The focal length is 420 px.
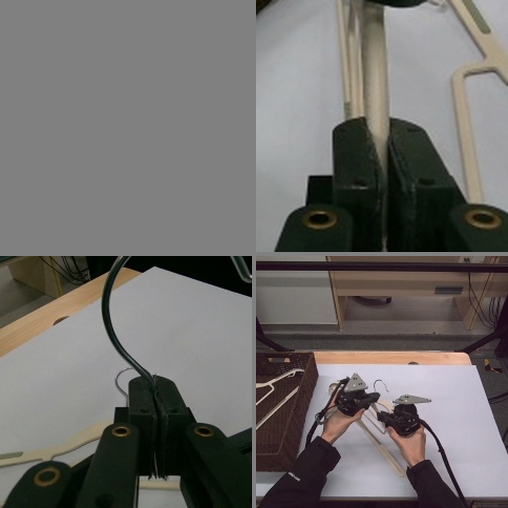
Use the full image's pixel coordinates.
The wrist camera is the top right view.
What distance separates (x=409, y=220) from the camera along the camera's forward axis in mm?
78

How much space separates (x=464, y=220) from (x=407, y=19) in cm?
24.6

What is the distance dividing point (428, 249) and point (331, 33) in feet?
0.839

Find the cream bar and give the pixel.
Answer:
[369, 58]

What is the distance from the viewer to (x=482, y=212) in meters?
0.075

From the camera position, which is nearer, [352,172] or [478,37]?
[352,172]

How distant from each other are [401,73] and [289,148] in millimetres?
86

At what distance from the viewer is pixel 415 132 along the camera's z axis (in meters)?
0.106

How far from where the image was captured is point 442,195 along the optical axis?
7.9 centimetres

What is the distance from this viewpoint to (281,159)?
0.811 ft

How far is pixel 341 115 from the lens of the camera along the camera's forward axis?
0.259m

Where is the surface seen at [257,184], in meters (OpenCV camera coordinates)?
(-0.074, 0.035, 0.240)

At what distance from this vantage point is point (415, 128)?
4.28 inches

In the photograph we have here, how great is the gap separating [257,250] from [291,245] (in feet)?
0.544

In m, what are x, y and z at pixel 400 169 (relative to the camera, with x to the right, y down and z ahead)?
(0.004, 0.009, 0.088)

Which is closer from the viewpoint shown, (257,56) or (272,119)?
(272,119)

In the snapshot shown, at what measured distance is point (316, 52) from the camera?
0.303 metres
